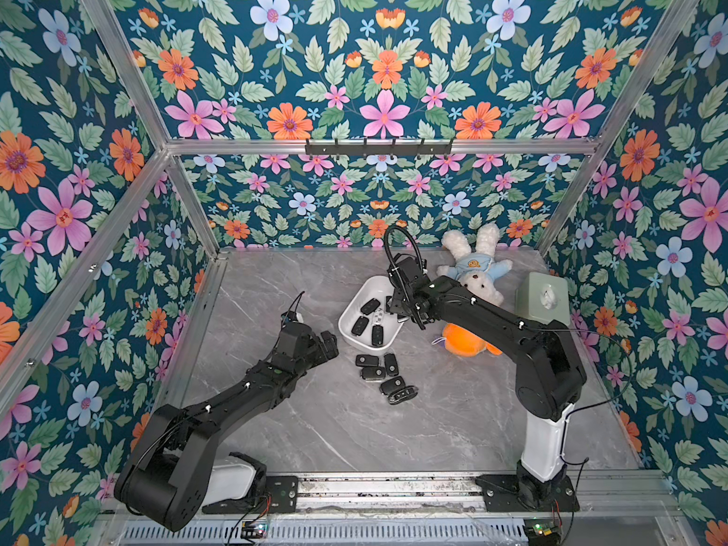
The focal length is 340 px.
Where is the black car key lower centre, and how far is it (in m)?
(396, 383), 0.904 m
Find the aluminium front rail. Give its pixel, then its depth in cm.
(325, 494), 76.6 cm
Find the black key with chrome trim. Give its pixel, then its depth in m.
(406, 393), 0.883 m
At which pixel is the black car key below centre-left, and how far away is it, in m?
(368, 372), 0.924 m
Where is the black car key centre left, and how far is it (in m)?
(364, 360), 0.940 m
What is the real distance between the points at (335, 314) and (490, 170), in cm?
63.5
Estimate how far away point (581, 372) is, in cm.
53.0
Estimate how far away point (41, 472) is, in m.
0.611
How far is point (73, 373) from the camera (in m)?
0.686
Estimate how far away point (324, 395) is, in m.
0.902
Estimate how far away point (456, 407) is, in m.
0.878
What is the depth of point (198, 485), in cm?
43.9
